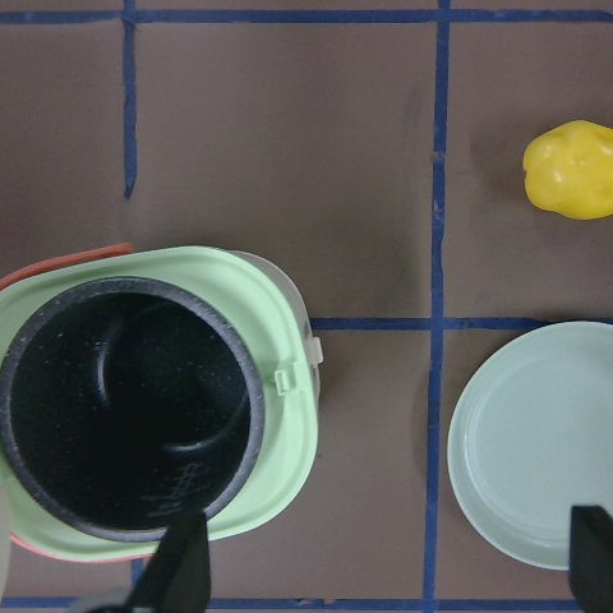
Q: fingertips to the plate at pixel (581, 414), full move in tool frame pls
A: Right 18.2 cm, down 5.9 cm, forward 31.4 cm
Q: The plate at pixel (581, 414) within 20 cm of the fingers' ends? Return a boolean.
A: False
